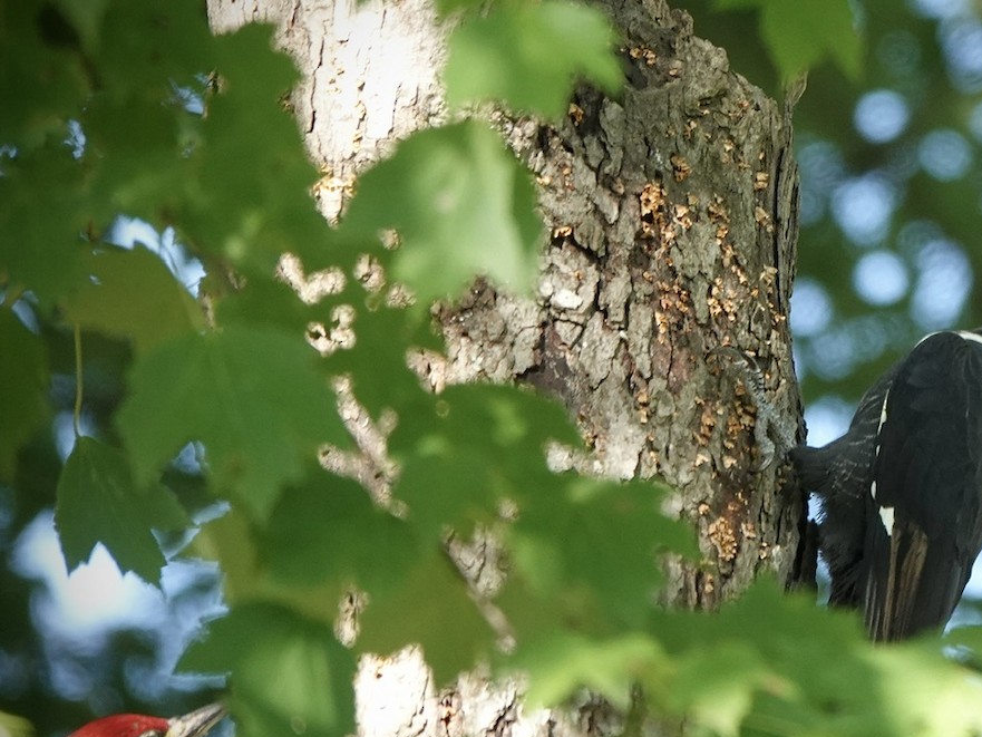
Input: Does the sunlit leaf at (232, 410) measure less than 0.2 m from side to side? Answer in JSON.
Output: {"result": true}
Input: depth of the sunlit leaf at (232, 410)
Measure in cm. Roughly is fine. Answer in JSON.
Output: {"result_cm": 99}
